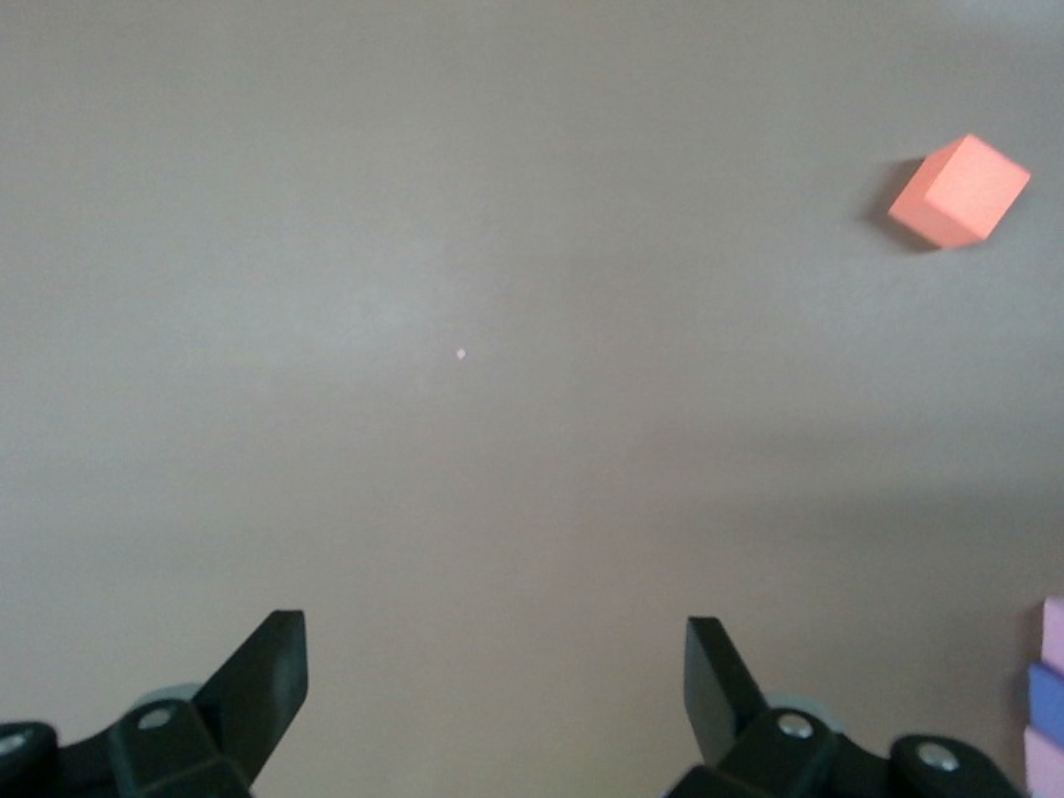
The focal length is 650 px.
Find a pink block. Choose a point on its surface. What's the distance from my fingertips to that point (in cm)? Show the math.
Where the fingertips would meet: pixel (496, 649), depth: about 16.4 cm
Pink block: pixel (961, 190), depth: about 52.2 cm
Ahead = object depth - fingertip depth = 52.2 - 16.4 = 35.8 cm
Right of the fingertips: about 35.7 cm
Down from the fingertips: about -23.9 cm
Straight-line distance = sqrt(ahead^2 + right^2 + down^2) = sqrt(35.8^2 + 35.7^2 + (-23.9)^2) = 55.9 cm
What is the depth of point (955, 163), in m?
0.521
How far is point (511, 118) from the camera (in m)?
0.593
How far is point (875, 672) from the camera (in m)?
0.616
